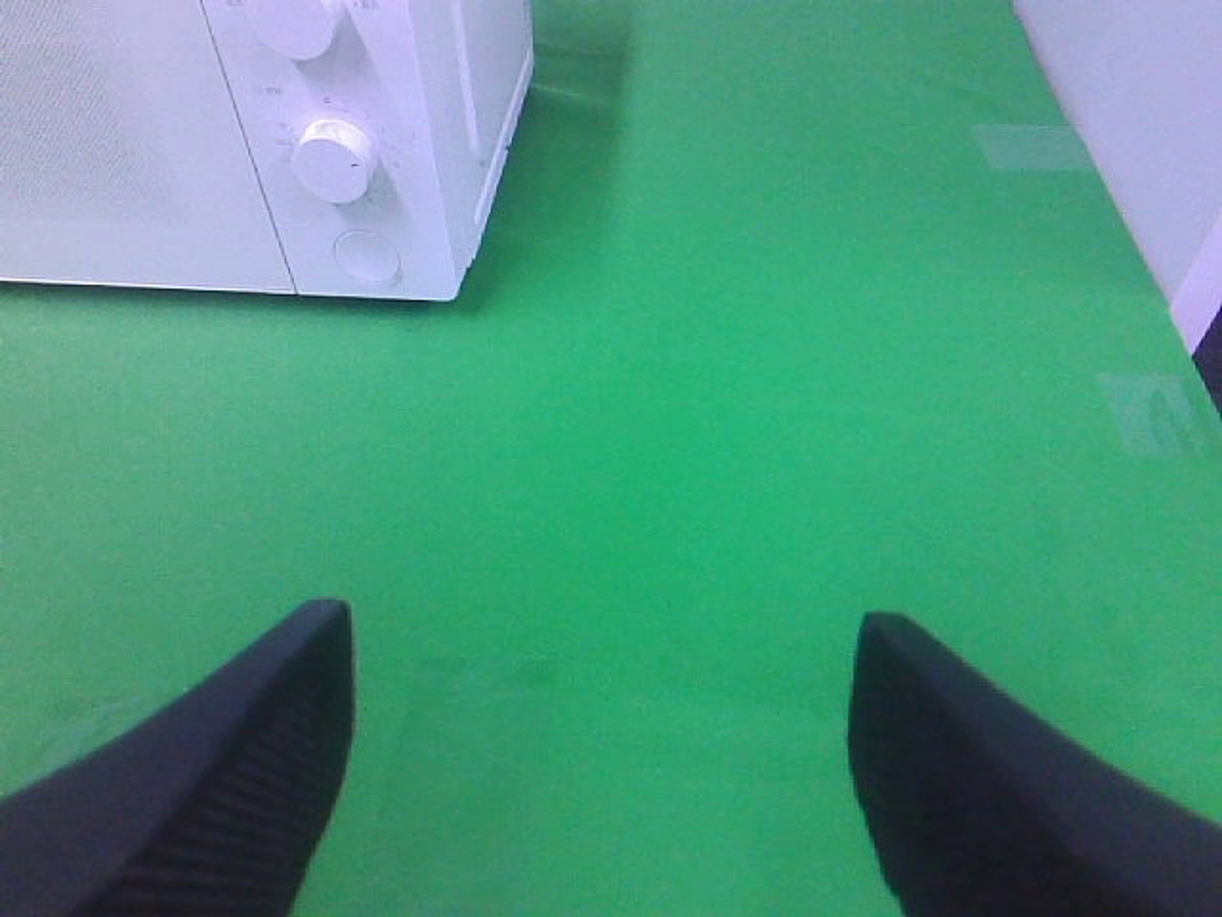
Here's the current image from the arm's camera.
1. I'm curious, is the round button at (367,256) wider than 0.8 inches?
(A) Yes
(B) No
(A) Yes
2. i want the round button at (367,256) where the white microwave at (308,148) is. how far left/right, up/down and forward/back in camera terms?
(A) 0.4 inches left, then 1.5 inches up, then 2.5 inches back
(B) 0.4 inches left, then 1.5 inches down, then 2.5 inches back
(A) 0.4 inches left, then 1.5 inches up, then 2.5 inches back
